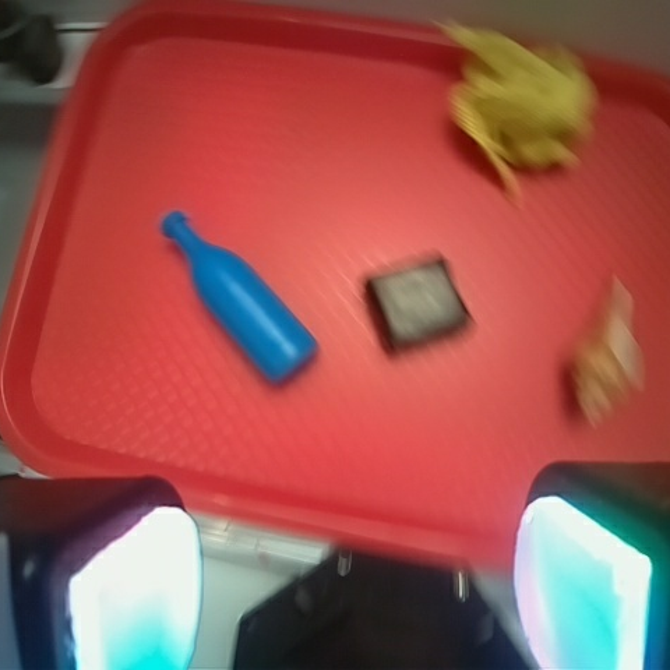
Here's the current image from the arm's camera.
The camera sees the tray at a depth of 12 in.
